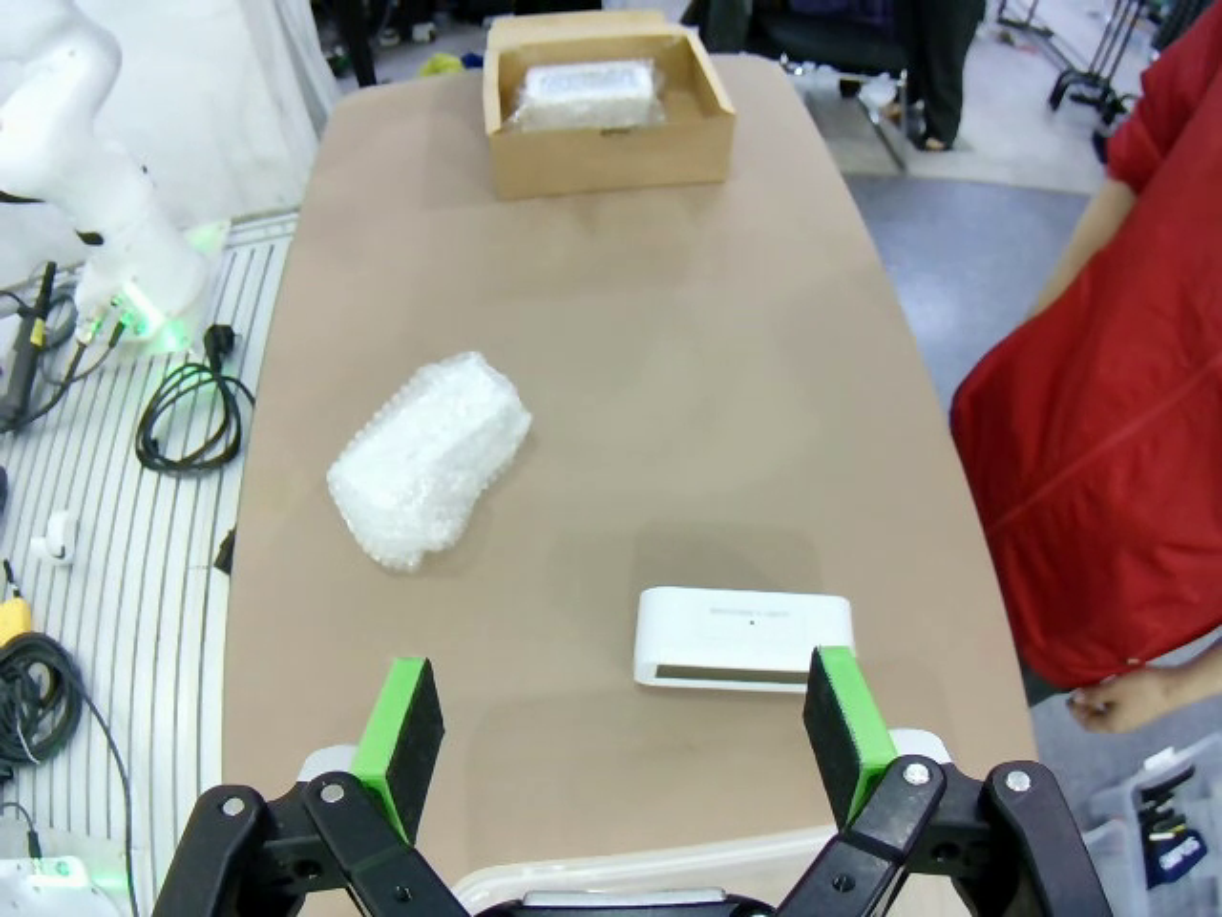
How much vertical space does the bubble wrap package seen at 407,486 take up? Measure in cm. Around 8.6 centimeters
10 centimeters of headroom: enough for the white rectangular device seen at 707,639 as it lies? Yep
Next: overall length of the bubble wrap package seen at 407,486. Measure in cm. Around 15.4 centimeters
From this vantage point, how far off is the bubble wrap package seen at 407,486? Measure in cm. Around 44.0 centimeters
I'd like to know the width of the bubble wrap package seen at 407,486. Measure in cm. Around 9.3 centimeters
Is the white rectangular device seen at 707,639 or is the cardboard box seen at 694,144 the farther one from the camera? The cardboard box
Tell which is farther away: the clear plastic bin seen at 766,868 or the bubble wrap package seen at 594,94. The bubble wrap package
